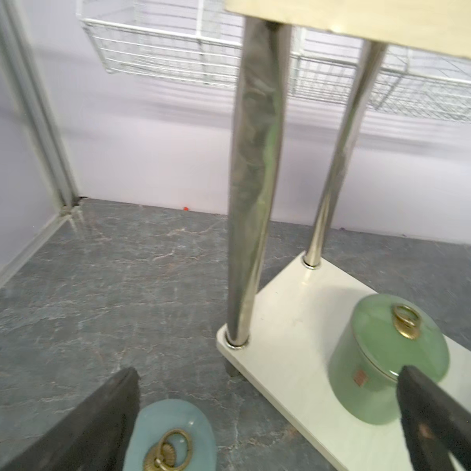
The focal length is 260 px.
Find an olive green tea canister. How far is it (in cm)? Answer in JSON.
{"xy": [388, 358], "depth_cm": 20.3}
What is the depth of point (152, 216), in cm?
53.2
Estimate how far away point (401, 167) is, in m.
0.528
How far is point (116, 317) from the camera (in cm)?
36.2
